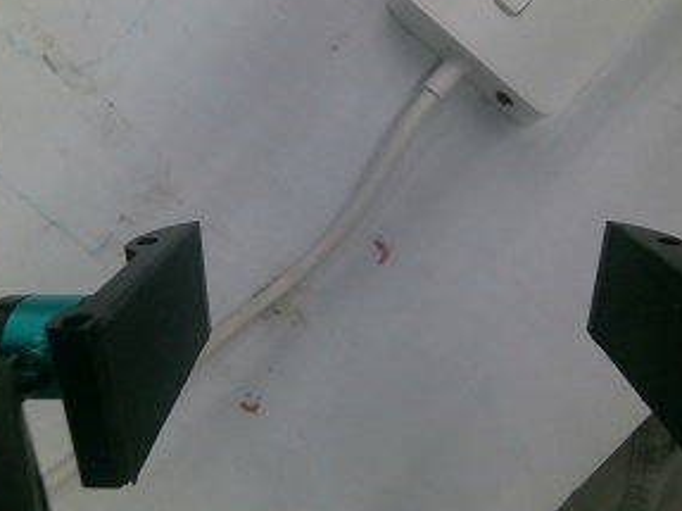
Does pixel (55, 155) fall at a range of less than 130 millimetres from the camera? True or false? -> false
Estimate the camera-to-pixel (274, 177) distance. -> 237 millimetres
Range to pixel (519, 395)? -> 242 millimetres
